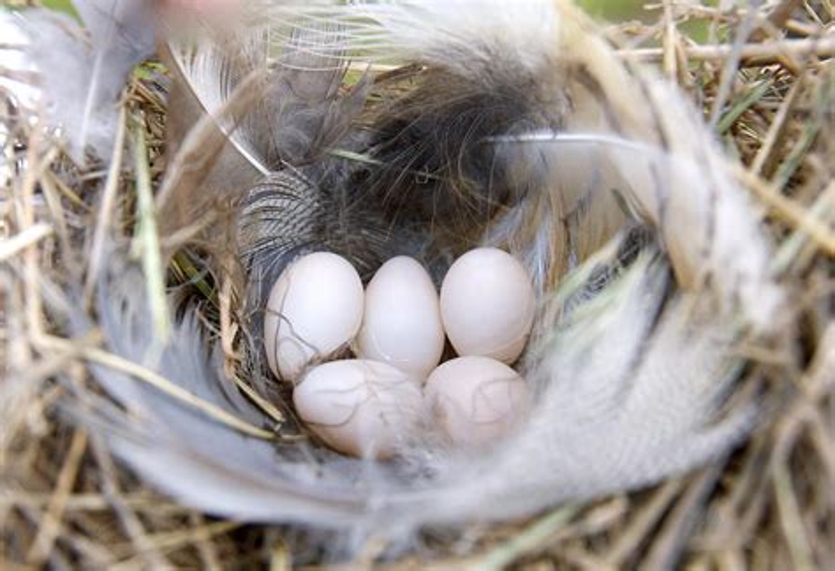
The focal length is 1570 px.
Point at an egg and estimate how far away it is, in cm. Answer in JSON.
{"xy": [360, 406], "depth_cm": 21.9}
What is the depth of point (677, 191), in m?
0.199
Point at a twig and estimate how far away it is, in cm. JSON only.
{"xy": [162, 386], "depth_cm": 19.9}
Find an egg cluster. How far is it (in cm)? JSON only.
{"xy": [402, 348], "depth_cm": 23.7}
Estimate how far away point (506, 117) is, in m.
0.244
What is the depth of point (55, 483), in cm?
18.7
